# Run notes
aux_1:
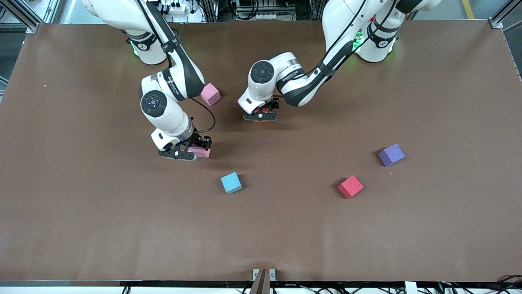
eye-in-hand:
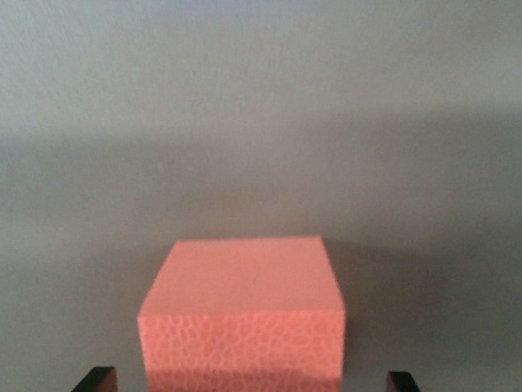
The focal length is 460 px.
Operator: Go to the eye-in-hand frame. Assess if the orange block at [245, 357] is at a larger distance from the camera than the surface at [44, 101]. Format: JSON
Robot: {"answer": false}
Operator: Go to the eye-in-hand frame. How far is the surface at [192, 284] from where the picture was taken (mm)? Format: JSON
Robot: {"answer_mm": 141}
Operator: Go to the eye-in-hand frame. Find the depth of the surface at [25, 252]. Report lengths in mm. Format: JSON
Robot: {"answer_mm": 184}
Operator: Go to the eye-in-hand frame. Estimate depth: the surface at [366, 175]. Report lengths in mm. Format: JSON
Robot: {"answer_mm": 176}
